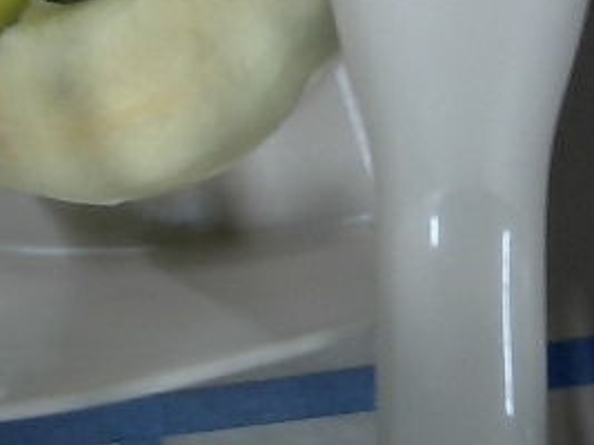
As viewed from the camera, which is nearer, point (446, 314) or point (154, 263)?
point (446, 314)

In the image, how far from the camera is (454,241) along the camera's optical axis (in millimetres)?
131

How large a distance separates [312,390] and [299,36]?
8.0 centimetres

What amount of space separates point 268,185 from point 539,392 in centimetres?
7.3

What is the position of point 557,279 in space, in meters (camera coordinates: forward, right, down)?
(0.189, 0.048, 0.011)

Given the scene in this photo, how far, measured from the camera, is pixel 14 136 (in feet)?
0.565

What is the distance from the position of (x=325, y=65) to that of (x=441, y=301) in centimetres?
6.2

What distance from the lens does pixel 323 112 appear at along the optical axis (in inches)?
7.23

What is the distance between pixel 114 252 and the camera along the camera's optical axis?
20.5 cm

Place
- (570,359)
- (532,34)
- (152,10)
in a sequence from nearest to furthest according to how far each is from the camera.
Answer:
(532,34) < (152,10) < (570,359)

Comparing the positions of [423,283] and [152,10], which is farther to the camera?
[152,10]

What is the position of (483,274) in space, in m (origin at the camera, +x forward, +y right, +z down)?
(0.131, 0.024, 0.007)

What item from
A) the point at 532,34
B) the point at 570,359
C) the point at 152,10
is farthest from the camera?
the point at 570,359

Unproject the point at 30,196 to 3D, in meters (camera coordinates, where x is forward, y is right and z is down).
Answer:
(0.203, -0.051, -0.005)

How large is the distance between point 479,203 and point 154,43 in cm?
5.9

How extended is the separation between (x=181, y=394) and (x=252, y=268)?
34 mm

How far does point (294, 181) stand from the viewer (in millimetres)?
190

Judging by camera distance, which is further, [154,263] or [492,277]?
[154,263]

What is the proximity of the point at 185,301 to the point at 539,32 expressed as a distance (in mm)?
99

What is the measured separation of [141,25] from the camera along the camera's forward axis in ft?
0.521

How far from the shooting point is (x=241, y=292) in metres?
0.198

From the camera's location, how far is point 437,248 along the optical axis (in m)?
0.132

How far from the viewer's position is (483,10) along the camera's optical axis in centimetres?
12.5
